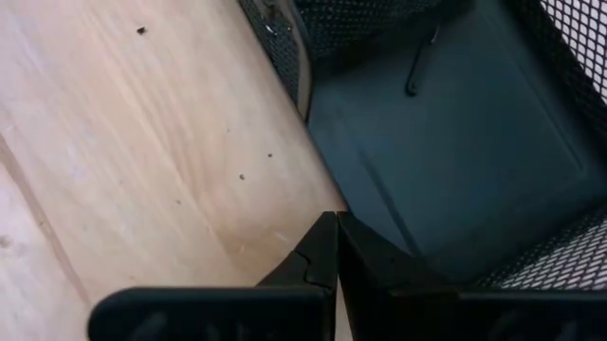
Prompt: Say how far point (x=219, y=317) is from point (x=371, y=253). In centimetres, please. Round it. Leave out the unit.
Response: 5

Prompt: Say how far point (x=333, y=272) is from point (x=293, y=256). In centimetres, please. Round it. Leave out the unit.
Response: 1

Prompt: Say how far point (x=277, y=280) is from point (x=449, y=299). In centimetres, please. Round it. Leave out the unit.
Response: 3

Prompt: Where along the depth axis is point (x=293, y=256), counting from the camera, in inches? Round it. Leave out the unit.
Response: 3

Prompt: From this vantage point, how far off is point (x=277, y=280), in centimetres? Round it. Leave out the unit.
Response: 6

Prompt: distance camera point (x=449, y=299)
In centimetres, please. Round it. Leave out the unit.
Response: 4

